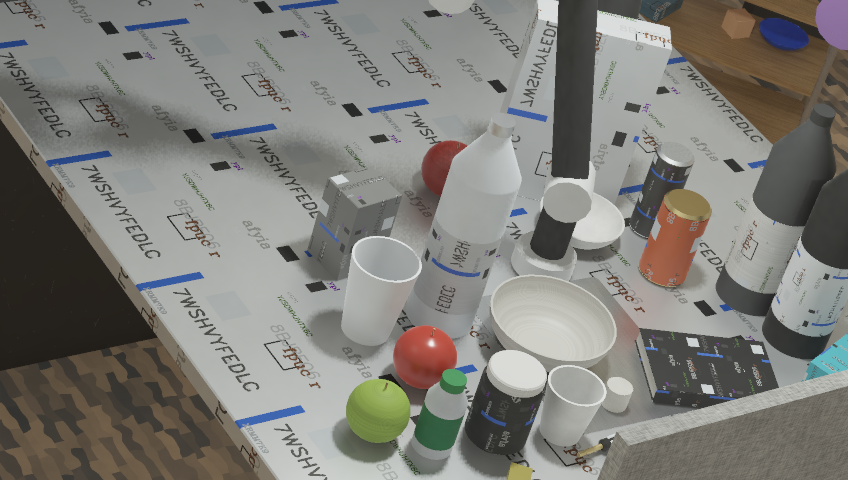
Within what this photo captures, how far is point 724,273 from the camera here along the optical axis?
337.2cm

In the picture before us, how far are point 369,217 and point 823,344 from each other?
0.638 m

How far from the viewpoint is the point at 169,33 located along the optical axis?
3.549 metres

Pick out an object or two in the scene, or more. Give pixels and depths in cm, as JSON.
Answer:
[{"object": "can", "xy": [660, 183], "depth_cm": 339.0}, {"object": "box", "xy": [351, 217], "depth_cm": 314.9}]

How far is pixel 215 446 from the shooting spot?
3.981m

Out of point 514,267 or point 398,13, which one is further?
point 398,13

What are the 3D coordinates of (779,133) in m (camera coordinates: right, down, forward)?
(0.719, -0.215, 5.101)

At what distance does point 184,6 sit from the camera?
361.3 centimetres

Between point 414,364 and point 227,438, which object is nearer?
point 414,364

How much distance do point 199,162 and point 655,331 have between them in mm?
639

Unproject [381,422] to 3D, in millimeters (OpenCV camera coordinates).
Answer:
(-49, 213, 2937)

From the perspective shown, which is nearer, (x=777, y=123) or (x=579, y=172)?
(x=579, y=172)

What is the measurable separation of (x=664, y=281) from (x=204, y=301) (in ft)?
2.110

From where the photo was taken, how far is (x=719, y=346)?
3.260m

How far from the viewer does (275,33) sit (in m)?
3.617

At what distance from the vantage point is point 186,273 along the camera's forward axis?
3141 millimetres

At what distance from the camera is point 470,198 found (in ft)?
9.968

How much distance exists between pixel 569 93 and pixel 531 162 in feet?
0.945
